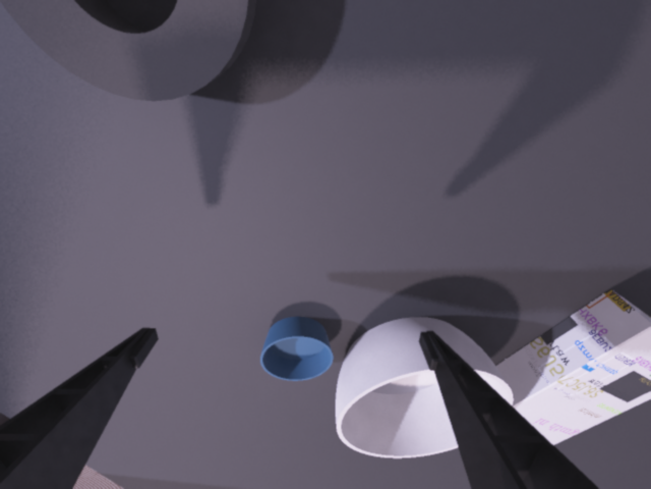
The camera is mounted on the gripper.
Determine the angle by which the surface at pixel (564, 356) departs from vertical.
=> 0°
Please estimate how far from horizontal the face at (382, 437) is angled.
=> 85°
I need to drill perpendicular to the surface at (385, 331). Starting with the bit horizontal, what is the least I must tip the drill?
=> 22°
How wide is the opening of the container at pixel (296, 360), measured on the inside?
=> 0.04 metres
